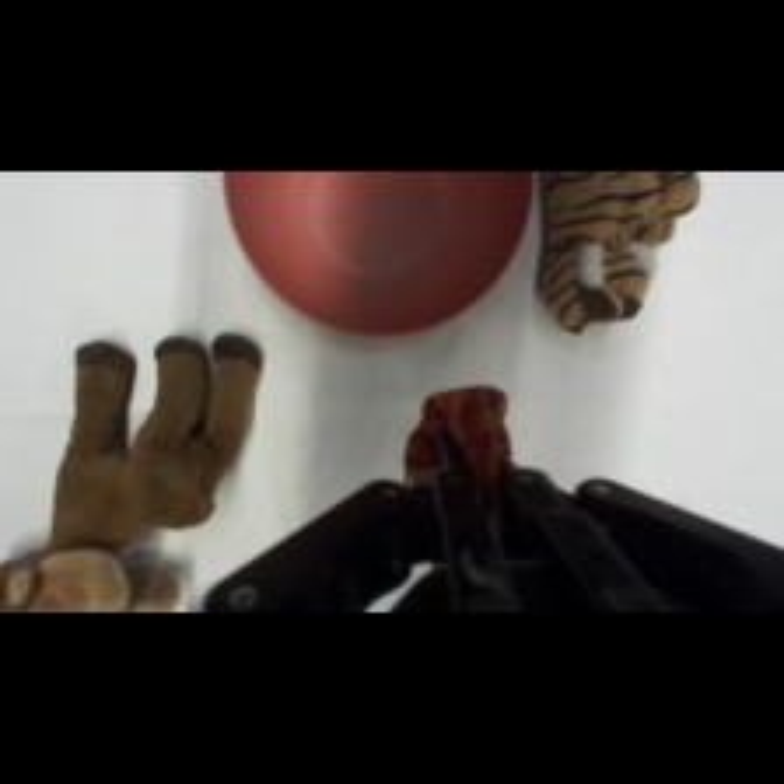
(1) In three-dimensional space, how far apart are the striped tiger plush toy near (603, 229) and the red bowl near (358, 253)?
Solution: ~157 millimeters
